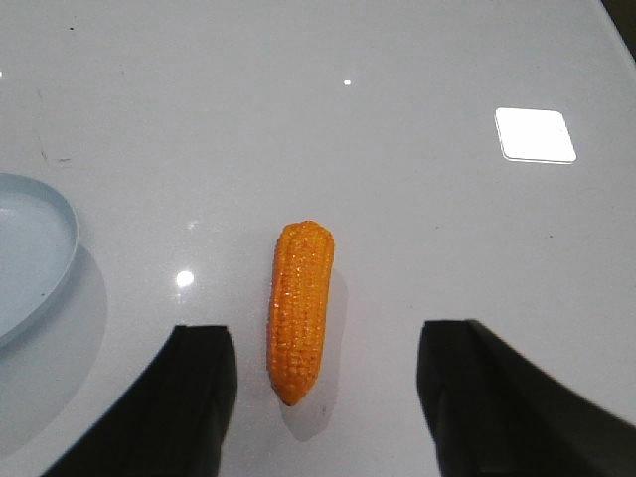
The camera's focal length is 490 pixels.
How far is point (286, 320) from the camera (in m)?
0.335
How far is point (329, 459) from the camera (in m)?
0.323
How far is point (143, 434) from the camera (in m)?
0.080
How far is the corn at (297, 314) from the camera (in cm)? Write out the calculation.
True size ≈ 13.6 cm
Endpoints: (287, 405), (308, 221)
Size in the image = √((308 − 287)² + (405 − 221)²) = 185 px
Distance = focal length × true size ÷ size in the image = 490 × 13.6 ÷ 185 = 36.0 cm
